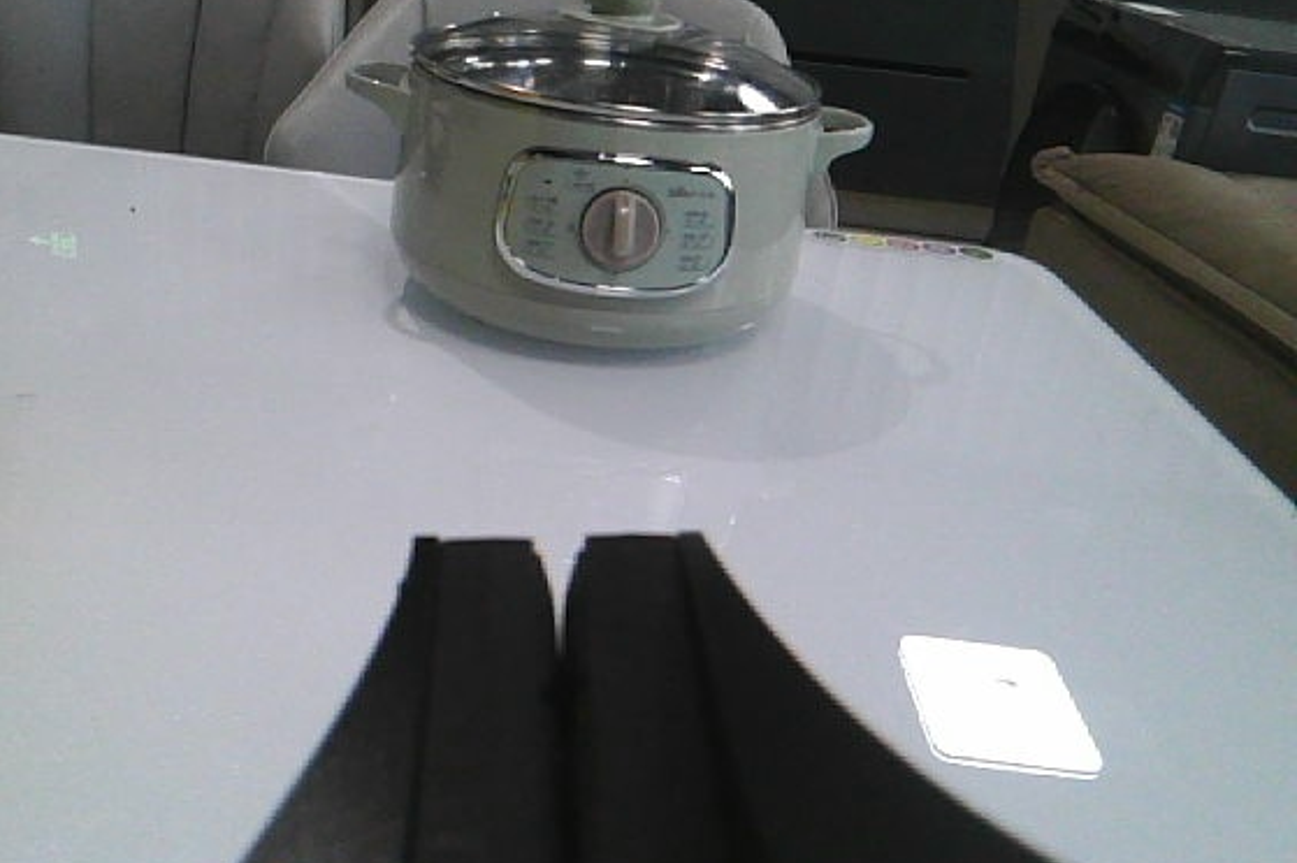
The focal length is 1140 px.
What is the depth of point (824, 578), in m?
0.462
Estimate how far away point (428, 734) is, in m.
0.088
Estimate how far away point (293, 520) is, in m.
0.460
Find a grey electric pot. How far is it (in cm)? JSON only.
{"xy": [604, 177], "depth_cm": 56.4}
